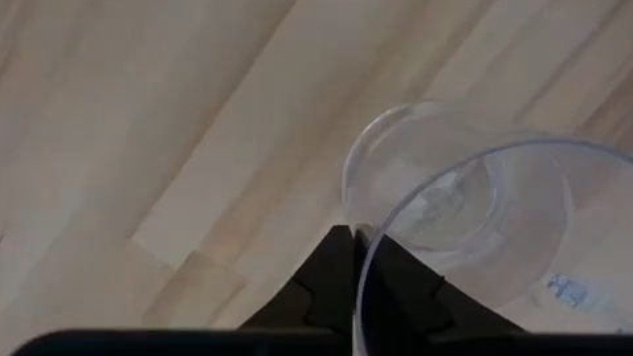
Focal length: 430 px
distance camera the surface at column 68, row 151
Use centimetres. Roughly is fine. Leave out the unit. 16
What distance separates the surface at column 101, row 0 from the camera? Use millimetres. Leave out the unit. 146
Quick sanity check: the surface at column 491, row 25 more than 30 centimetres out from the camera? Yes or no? No.
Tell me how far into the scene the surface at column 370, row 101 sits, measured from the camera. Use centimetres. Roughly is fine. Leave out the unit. 16
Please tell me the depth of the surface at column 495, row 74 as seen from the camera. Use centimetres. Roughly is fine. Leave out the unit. 16
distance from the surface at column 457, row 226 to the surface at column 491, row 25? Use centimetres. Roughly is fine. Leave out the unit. 8
